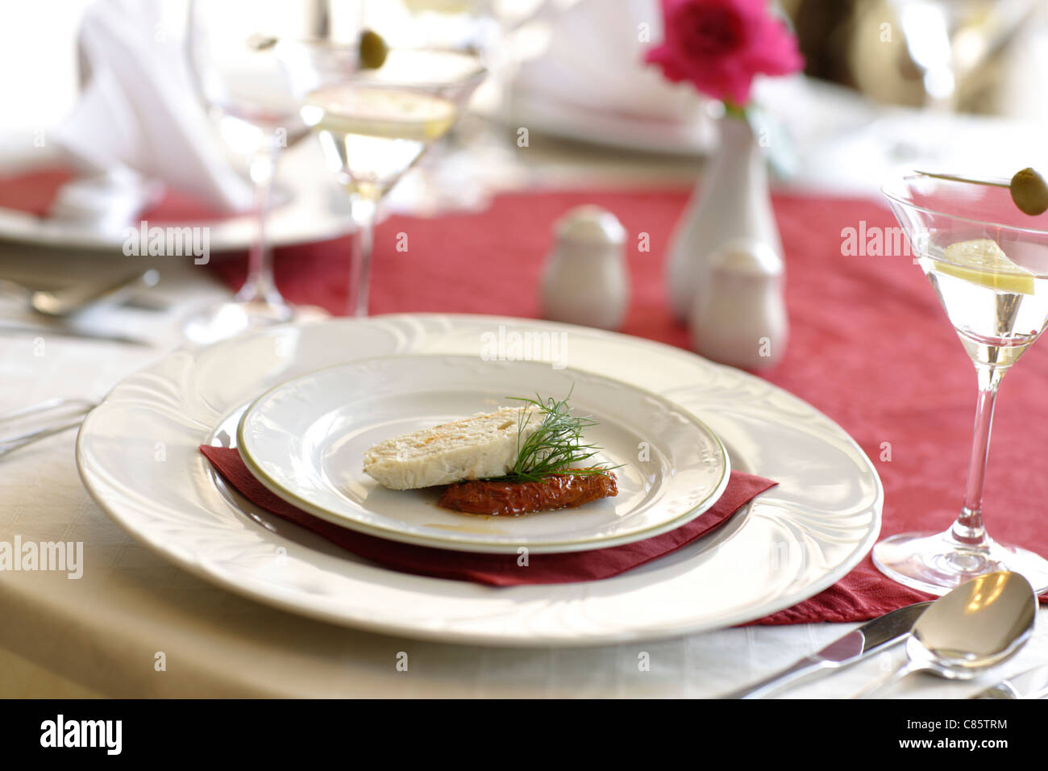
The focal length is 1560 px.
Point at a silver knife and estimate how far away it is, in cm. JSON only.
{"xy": [842, 651], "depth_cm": 54.5}
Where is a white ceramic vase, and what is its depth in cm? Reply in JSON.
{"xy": [721, 213], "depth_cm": 91.7}
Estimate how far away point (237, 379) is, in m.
0.673
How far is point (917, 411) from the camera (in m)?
0.808
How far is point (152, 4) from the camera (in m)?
0.978
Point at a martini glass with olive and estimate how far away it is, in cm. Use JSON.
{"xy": [377, 118], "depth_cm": 76.7}
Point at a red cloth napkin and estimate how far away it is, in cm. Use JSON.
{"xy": [493, 562], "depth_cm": 54.7}
